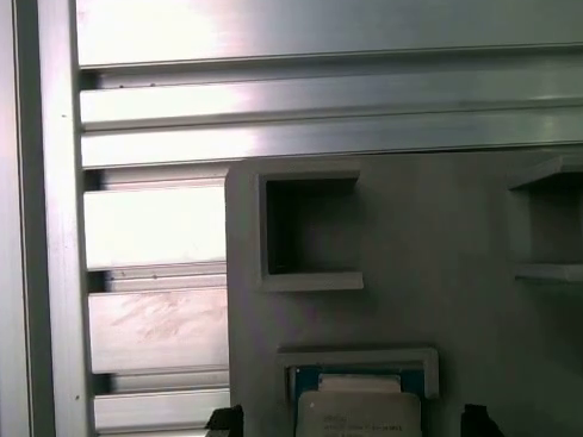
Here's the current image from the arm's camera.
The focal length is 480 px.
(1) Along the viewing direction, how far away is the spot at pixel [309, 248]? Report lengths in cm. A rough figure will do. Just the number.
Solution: 18
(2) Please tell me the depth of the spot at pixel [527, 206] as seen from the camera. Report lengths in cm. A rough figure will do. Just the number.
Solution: 18
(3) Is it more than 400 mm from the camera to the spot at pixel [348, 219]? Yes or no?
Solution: No
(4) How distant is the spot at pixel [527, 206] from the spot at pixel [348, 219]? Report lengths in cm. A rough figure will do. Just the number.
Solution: 7
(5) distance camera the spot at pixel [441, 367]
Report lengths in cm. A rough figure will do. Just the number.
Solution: 17
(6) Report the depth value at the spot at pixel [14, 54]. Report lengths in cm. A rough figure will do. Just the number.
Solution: 19
